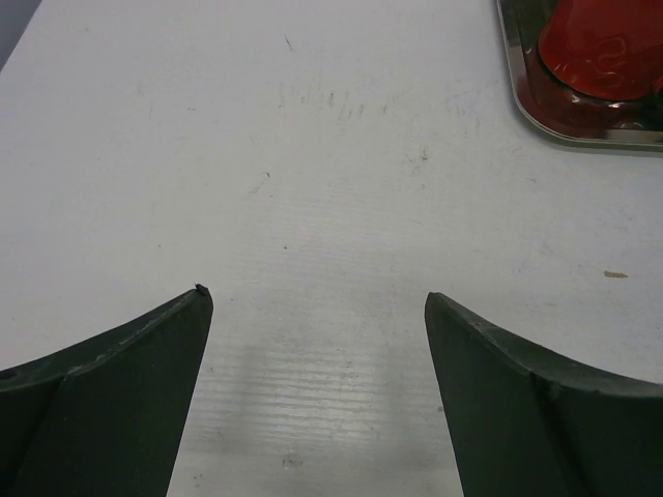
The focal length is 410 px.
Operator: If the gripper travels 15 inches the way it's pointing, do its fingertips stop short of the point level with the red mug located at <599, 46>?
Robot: No.
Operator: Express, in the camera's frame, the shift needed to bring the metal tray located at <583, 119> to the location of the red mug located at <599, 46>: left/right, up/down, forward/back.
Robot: 0.1 inches right, 1.7 inches up, 0.4 inches back.
